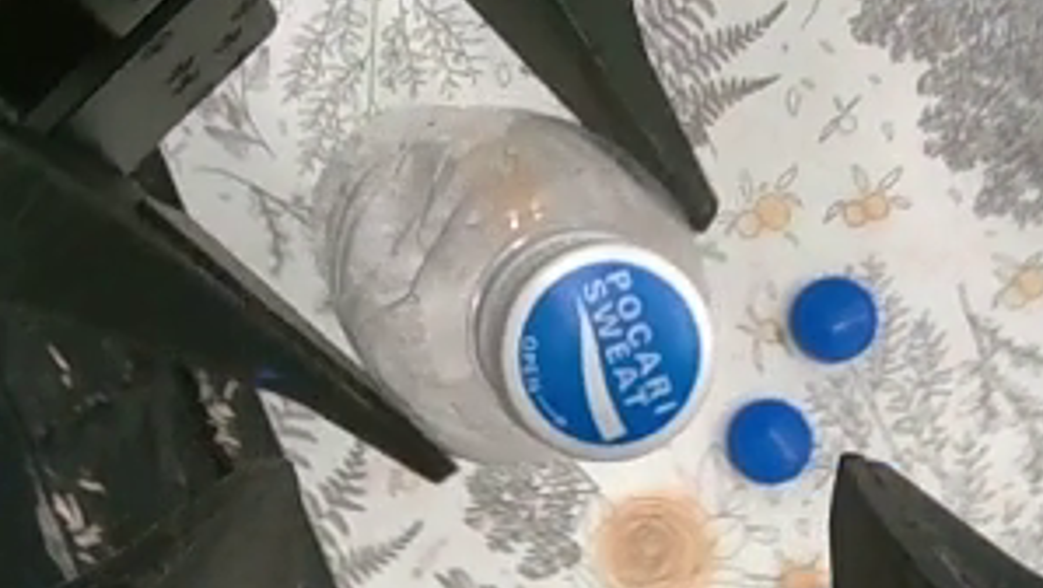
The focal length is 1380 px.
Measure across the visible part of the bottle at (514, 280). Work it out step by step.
True size ≈ 5.9 cm
Edges: (514, 113), (514, 460)
Apparent size = 460 − 113 = 347 px
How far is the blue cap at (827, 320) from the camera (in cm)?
47.6
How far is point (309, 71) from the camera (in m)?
0.511
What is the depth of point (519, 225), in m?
0.214
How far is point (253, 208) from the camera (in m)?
0.507
